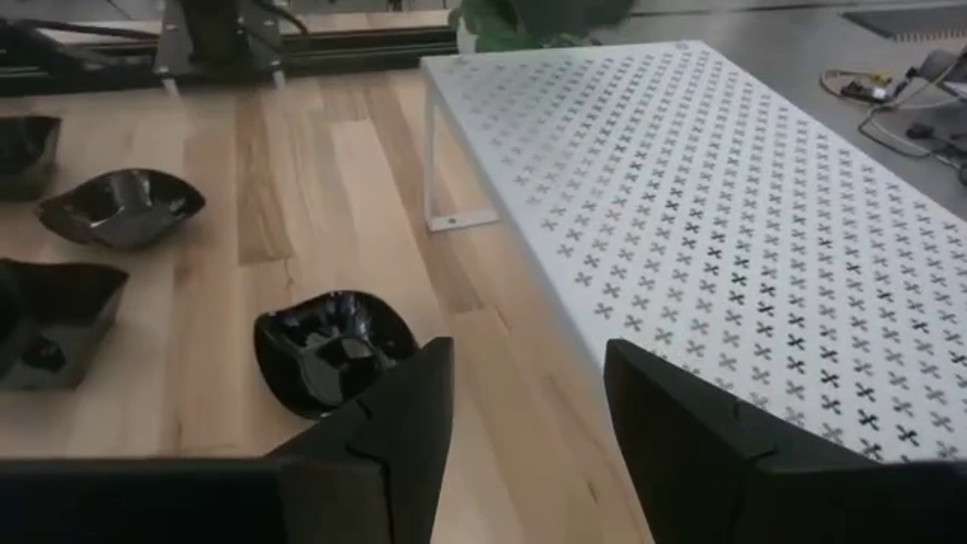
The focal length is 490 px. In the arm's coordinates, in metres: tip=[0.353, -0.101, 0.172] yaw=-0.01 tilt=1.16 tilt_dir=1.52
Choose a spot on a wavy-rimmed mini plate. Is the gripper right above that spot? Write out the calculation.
Wavy-rimmed mini plate: at (330, 351)
Where the gripper would land: below the picture
Gap right in the picture ≈ -0.091 m
Gap up in the picture ≈ 0.115 m
Picture right, in the arm's axes = (cos(yaw), sin(yaw)) = (cos(-0.01), sin(-0.01)) = (1.000, -0.010)
Picture up, in the arm's axes = (-sin(yaw), cos(yaw)) = (0.010, 1.000)
Move = gap right · picture right + gap up · picture up = -0.091 · (1.000, -0.010) + 0.115 · (0.010, 1.000) = (-0.090, 0.116) m
Goal = tip + move = (0.353, -0.101) + (-0.090, 0.116) = (0.263, 0.015) m
Distance to move = √((-0.090)² + 0.116²) = 0.147 m
Lined up (within 0.02 m)? 0.147 ≥ 0.02, so no
